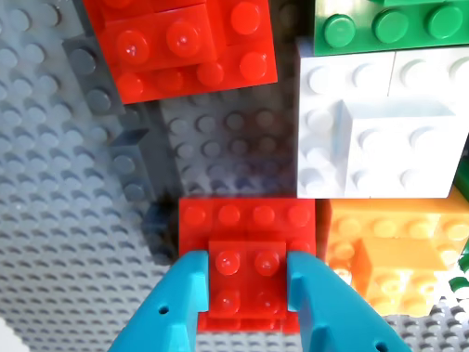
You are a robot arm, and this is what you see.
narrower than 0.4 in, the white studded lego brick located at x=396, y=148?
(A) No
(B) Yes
A
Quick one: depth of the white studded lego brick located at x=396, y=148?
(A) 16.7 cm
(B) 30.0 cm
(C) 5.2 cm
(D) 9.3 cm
C
